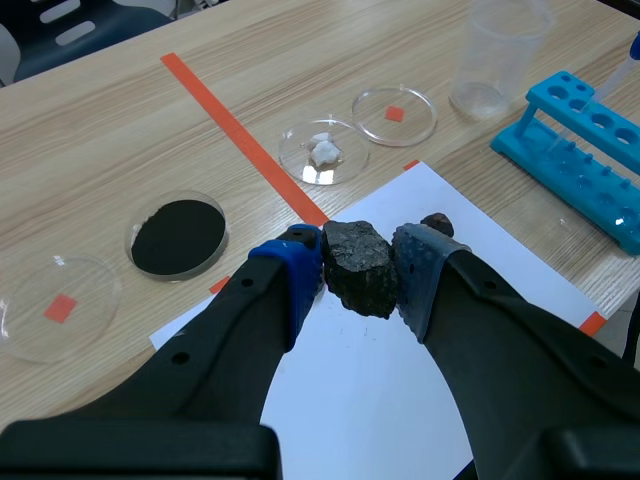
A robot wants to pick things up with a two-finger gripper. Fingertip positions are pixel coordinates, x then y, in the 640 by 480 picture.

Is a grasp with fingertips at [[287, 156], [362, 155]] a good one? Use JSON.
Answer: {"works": true}

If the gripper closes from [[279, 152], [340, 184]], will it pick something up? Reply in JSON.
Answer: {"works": false, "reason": "slips"}

